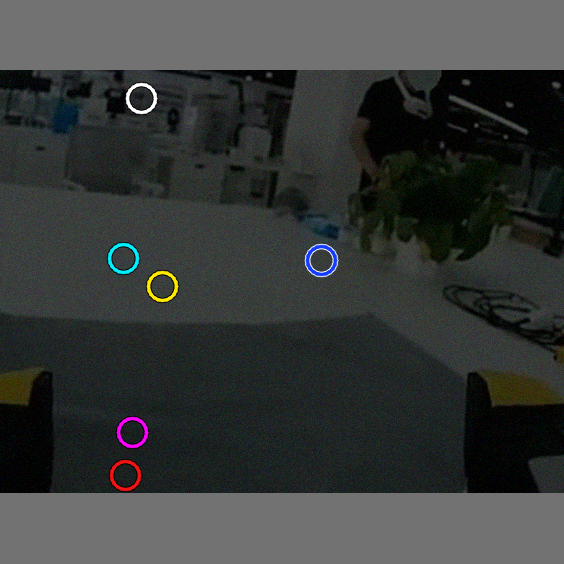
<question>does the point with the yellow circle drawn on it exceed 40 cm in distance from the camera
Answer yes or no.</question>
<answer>yes</answer>
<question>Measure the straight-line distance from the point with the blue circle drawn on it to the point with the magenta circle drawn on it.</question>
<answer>The Euclidean distance from the point with the blue circle drawn on it to the point with the magenta circle drawn on it measures 65.2 cm.</answer>
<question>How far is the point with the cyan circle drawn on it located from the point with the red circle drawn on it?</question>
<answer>The direct distance between the point with the cyan circle drawn on it and the point with the red circle drawn on it works out to 48.2 cm.</answer>
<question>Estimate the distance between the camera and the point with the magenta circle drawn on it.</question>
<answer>In this image, the depth of the point with the magenta circle drawn on it is roughly 29.4 cm.</answer>
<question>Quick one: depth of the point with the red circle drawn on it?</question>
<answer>From the viewpoint of this photo, the point with the red circle drawn on it is 24.9 cm away.</answer>
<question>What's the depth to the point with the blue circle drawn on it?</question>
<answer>Along the camera's viewing axis, the point with the blue circle drawn on it is 88.5 cm out.</answer>
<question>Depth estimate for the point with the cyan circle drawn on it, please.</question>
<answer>Along the camera's viewing axis, the point with the cyan circle drawn on it is 66.1 cm out.</answer>
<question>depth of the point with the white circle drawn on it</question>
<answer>The distance from the camera to the point with the white circle drawn on it is 487.9 cm.</answer>
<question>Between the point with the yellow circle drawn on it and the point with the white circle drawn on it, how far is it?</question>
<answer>The Euclidean distance from the point with the white circle drawn on it to the point with the yellow circle drawn on it measures 530.4 cm.</answer>
